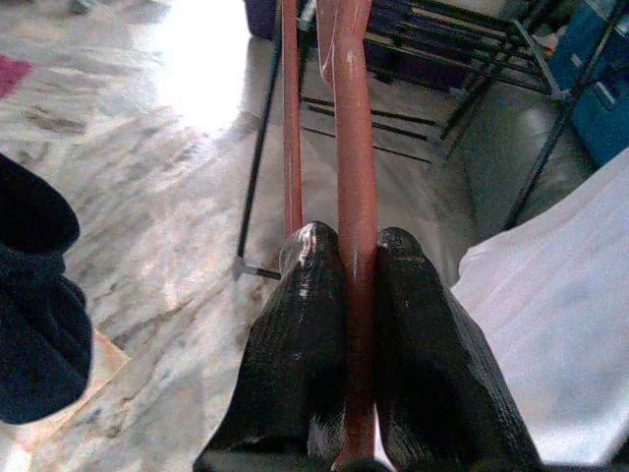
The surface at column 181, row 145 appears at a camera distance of 113 centimetres.
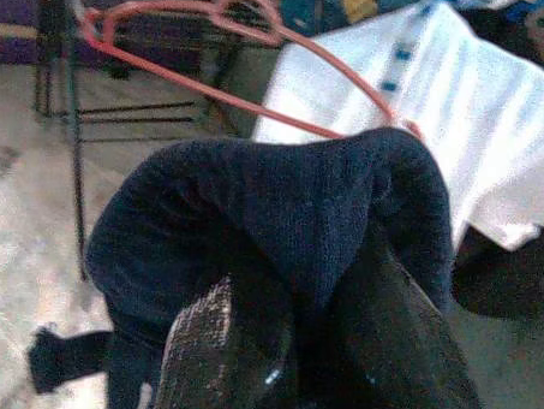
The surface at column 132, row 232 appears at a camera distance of 9 centimetres.
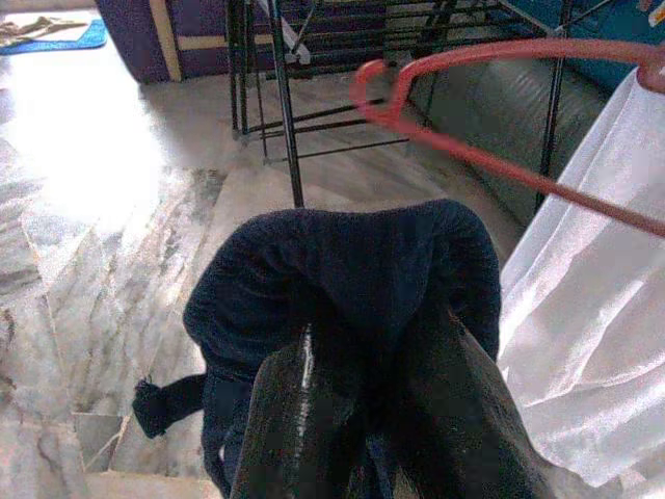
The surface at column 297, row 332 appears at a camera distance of 7 centimetres.
